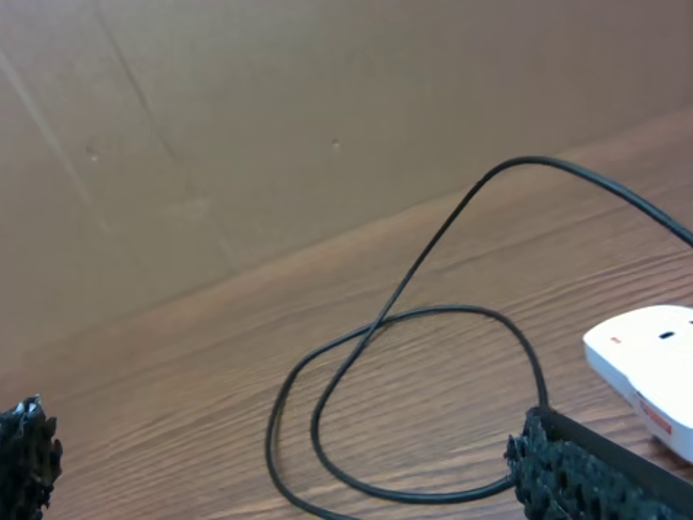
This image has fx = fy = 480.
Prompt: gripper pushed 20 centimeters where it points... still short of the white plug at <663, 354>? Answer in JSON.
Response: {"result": false}

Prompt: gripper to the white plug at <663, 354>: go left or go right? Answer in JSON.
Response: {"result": "right"}

